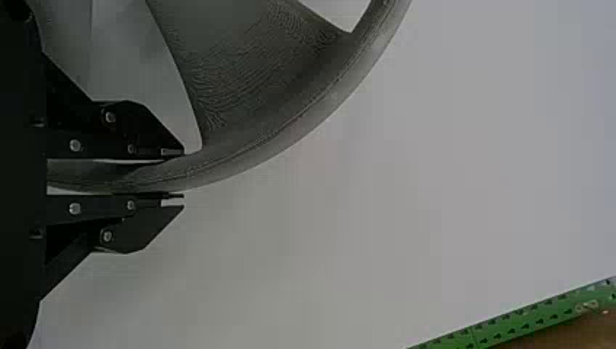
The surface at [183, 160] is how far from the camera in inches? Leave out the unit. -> 5.1
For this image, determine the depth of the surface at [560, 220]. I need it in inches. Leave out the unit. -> 8.3
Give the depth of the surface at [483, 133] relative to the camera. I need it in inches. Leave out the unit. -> 8.4
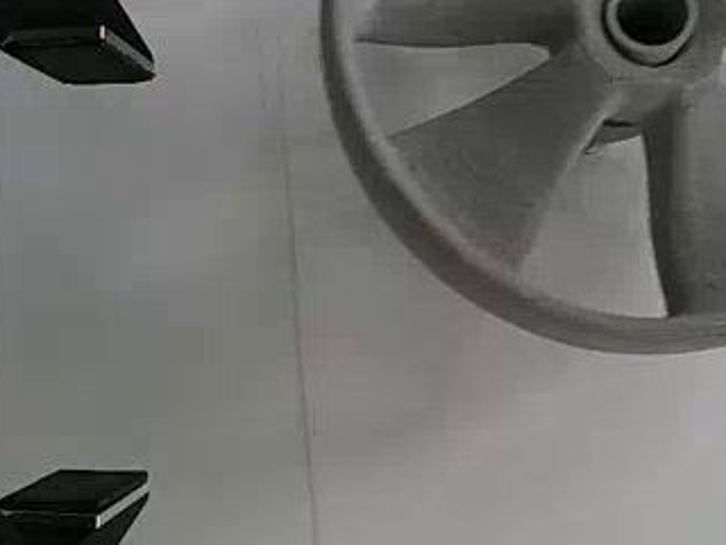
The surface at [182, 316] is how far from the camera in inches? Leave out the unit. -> 13.3
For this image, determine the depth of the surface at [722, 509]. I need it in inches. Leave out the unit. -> 10.7
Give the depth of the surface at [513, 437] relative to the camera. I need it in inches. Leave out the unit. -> 11.6
